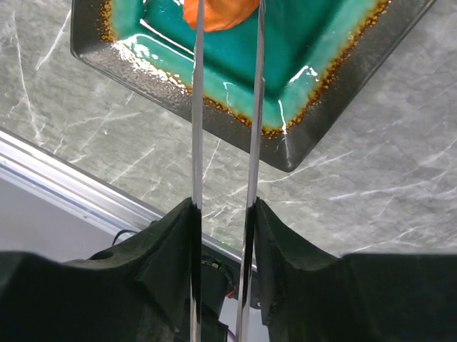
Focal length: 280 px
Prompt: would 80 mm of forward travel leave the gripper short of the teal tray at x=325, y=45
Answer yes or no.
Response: yes

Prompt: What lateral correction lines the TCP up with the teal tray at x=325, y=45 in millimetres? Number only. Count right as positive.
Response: +66

